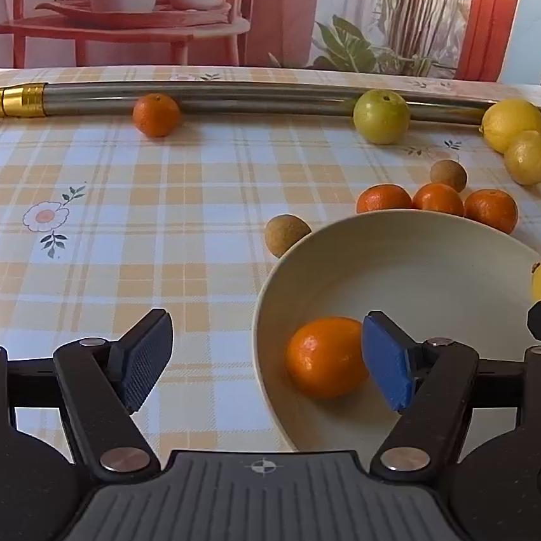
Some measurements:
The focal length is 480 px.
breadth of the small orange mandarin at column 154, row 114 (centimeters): 3.9
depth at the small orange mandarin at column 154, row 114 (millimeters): 362
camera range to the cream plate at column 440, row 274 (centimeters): 26.9
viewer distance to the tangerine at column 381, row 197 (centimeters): 28.9
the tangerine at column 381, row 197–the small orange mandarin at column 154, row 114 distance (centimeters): 18.6
